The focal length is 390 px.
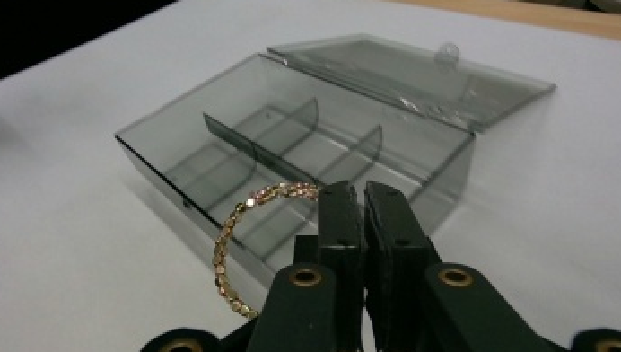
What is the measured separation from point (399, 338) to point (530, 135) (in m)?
0.22

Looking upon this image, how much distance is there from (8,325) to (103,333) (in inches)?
2.32

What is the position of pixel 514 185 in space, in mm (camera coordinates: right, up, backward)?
(119, -6, -224)

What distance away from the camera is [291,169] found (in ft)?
0.77

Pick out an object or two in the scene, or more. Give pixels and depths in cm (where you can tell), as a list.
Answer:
- bracelet (234, 237)
- box (304, 142): 28.2 cm

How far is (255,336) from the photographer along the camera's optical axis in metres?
0.06

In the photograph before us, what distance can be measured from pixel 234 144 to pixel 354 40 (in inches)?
7.20

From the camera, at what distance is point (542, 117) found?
0.26m

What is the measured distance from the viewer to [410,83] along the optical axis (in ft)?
1.01

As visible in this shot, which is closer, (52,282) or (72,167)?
(52,282)

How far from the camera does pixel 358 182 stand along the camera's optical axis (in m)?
0.24

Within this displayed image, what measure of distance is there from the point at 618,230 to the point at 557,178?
42 millimetres

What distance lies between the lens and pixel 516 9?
0.42m

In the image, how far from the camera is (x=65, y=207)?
0.914 ft

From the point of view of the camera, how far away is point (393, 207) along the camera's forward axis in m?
0.09

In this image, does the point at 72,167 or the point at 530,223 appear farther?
the point at 72,167

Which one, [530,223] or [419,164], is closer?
[530,223]

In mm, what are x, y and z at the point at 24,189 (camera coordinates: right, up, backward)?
(-218, -10, -304)
